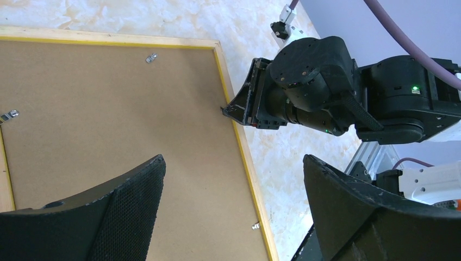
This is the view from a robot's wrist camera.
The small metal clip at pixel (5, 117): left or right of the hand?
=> left
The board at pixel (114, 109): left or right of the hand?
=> left
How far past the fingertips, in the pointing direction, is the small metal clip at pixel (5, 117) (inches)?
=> roughly 3.9in
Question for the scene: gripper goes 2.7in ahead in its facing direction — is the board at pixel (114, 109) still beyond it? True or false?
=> true
